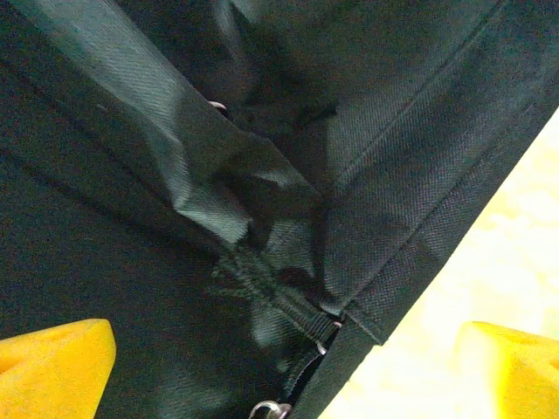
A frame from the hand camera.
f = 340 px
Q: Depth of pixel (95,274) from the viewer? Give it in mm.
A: 139 millimetres
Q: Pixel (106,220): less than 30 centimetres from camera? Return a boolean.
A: true
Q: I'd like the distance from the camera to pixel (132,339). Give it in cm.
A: 13.5 centimetres
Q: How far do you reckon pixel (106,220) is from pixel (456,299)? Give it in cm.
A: 21.1 centimetres
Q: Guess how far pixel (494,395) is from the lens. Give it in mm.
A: 78 millimetres
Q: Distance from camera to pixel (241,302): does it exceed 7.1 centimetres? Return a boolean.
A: true
